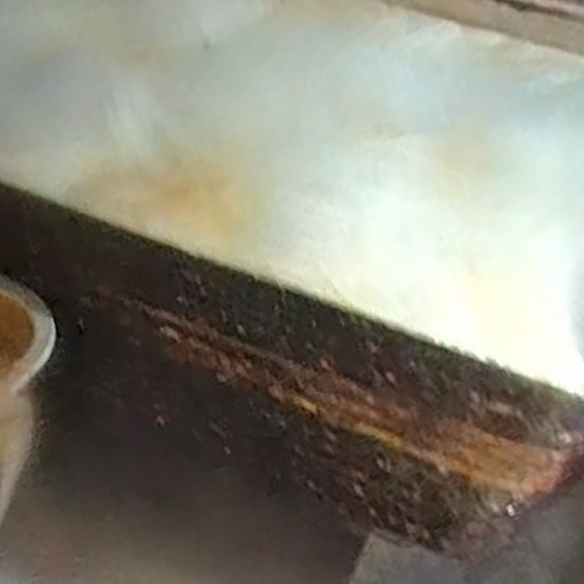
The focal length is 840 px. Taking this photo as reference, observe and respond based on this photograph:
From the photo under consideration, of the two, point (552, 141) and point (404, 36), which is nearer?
point (552, 141)

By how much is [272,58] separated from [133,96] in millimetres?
116

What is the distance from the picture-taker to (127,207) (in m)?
0.56

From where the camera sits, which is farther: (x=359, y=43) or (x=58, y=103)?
(x=359, y=43)

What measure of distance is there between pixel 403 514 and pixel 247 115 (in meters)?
0.30

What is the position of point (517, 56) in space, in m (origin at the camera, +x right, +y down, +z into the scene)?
(0.173, -0.181, 0.748)

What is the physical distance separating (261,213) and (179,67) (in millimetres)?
175

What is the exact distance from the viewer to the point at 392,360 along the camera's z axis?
1.615 ft

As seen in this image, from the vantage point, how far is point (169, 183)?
58.3 cm

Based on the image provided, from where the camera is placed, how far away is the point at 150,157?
0.60 m

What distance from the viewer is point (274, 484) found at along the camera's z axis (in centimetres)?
60.8

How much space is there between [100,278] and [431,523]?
0.901 ft

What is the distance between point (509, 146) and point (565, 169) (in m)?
0.04

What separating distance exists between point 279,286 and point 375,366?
0.241ft

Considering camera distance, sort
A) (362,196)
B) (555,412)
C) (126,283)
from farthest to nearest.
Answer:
1. (362,196)
2. (126,283)
3. (555,412)

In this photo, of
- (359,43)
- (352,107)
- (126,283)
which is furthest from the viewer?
(359,43)

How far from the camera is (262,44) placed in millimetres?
707

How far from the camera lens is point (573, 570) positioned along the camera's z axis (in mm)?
1509

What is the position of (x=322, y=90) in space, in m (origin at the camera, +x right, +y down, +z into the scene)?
(0.019, -0.146, 0.675)

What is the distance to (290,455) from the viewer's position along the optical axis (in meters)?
0.58

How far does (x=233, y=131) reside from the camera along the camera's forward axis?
2.062ft

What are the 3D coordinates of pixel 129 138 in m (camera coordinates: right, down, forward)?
(-0.116, -0.106, 0.610)

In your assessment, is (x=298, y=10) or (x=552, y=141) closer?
(x=552, y=141)
